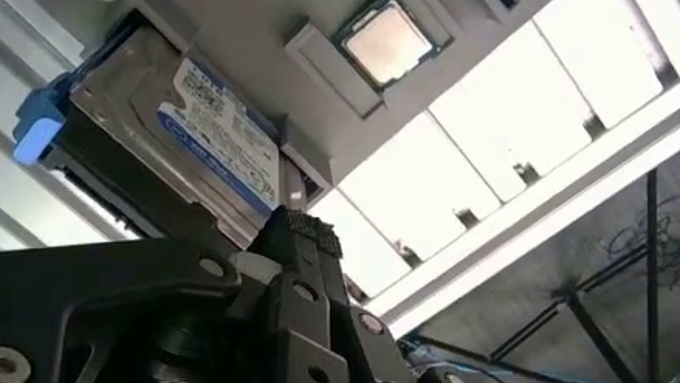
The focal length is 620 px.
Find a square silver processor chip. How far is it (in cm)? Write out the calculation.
Pixel: (386, 44)
Opposite edges: (363, 16), (409, 71)
Span in pixels = √((409 − 363)² + (71 − 16)²) = 72 px
True span ≈ 3.4 cm
Distance from the camera = focal length × true span ÷ span in pixels = 620 × 3.4 ÷ 72 = 29.3 cm
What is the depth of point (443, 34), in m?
0.29
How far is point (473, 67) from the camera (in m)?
0.30
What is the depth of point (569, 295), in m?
1.31
